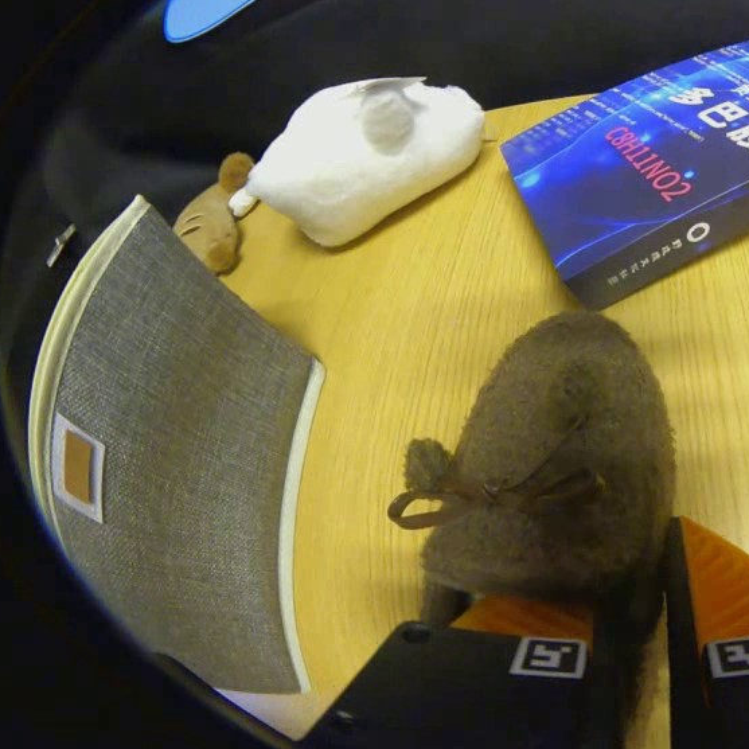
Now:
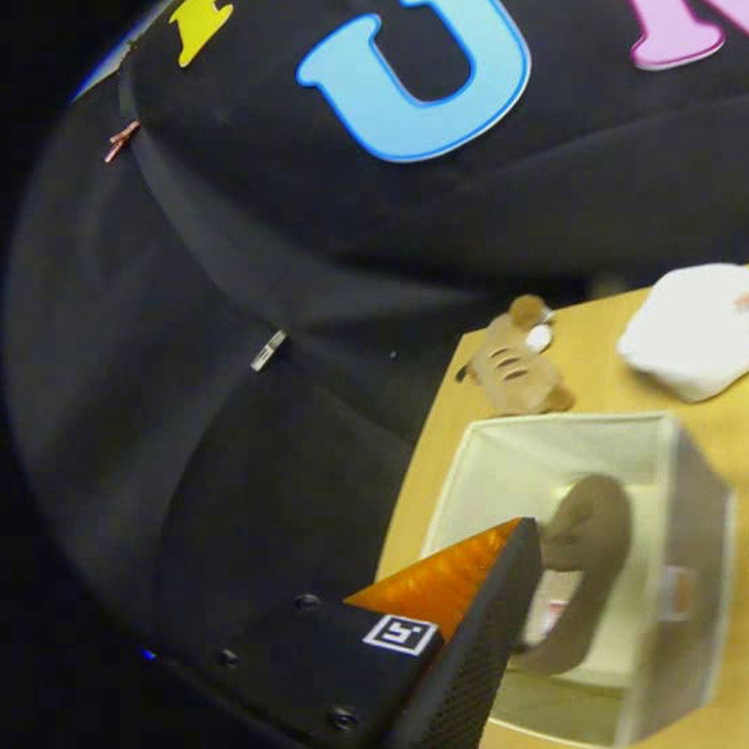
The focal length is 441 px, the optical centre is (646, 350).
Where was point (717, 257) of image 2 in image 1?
hidden
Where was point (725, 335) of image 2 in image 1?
[342, 147]
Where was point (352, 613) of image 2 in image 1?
on the gripper
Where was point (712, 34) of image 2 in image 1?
out of view
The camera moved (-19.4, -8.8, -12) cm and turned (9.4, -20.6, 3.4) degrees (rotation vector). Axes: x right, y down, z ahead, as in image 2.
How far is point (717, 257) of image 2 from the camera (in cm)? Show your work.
In image 1: hidden, so can't triangulate
Depth by eye ≈ 68.5 cm
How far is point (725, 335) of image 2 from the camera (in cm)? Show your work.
In image 1: (342, 147)
Lens distortion: too large to triangulate
Depth by eye ≈ 41.3 cm
